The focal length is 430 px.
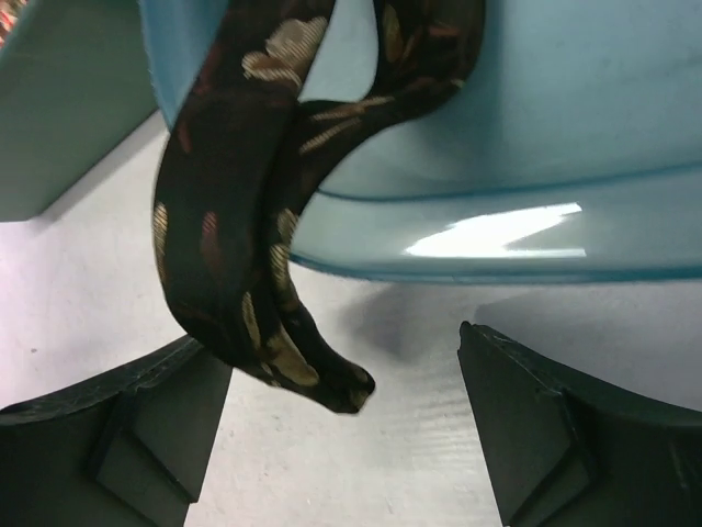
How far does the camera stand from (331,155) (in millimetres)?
93

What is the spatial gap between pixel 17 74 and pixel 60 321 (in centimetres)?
22.3

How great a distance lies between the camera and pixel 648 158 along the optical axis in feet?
0.393

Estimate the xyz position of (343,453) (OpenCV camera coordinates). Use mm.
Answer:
(-2, 83, 186)

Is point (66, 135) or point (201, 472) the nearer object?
point (201, 472)

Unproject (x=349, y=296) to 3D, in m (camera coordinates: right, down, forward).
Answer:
(0.000, 0.014, 0.180)

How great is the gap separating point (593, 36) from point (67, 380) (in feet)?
1.305

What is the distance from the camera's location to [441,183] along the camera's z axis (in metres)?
0.155

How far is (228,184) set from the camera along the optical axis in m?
0.085

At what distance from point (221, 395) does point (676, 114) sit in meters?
0.155

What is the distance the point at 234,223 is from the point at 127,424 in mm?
42

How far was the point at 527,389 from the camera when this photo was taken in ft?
0.316

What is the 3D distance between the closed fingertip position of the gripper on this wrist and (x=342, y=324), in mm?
35

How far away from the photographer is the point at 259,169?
8.4 centimetres

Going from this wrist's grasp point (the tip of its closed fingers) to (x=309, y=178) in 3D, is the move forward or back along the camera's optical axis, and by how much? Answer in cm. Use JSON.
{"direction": "back", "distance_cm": 6.0}

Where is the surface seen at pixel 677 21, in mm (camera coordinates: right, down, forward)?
(88, -65, 115)

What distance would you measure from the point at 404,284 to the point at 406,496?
0.084 metres

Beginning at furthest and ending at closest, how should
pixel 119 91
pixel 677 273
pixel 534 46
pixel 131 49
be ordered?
pixel 119 91 → pixel 131 49 → pixel 534 46 → pixel 677 273

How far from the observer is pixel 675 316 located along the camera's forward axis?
0.118 m

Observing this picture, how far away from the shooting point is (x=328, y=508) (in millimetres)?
192

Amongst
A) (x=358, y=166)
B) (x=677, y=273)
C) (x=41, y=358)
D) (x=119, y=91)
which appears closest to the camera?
(x=677, y=273)

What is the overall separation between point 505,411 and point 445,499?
0.234ft

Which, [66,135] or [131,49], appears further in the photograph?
[66,135]

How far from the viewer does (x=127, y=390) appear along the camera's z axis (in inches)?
3.28

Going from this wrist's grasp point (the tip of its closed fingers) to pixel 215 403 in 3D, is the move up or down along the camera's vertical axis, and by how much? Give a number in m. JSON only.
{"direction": "down", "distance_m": 0.024}

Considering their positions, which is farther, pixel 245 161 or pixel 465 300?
pixel 465 300

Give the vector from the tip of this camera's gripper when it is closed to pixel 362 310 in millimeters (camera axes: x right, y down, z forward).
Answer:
(9, 1, 28)
